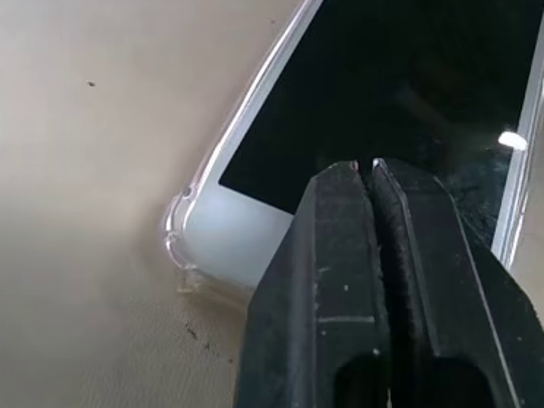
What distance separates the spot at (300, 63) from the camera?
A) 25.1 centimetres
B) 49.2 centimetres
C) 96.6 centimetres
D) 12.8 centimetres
D
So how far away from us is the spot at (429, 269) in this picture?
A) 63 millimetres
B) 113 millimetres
A
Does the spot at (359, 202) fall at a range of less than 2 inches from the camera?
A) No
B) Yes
A
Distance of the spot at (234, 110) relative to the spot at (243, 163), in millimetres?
15 millimetres
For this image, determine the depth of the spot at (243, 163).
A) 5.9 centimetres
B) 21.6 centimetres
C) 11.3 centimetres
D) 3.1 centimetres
C
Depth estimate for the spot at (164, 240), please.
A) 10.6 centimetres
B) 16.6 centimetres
A
